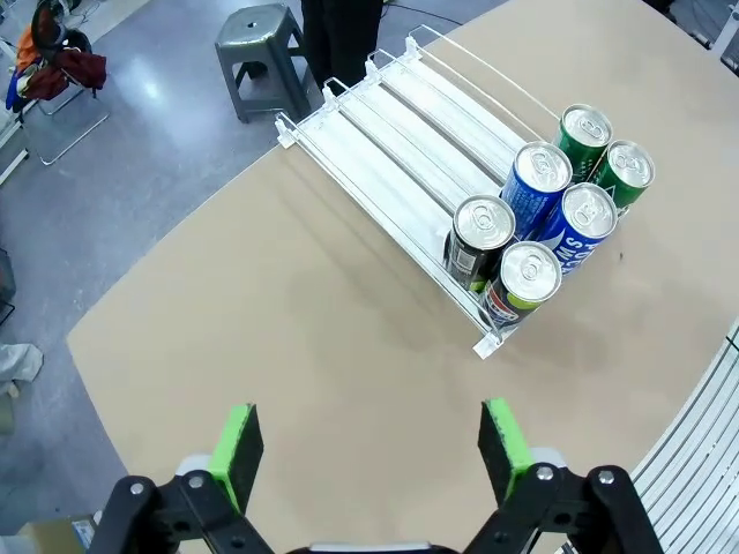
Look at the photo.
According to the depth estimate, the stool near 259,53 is 131.9 cm from the camera.
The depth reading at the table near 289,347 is 44.5 cm.
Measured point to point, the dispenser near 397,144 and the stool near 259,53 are 113.3 cm apart.
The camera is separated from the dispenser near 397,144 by 50.3 cm.
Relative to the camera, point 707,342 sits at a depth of 39.1 cm.
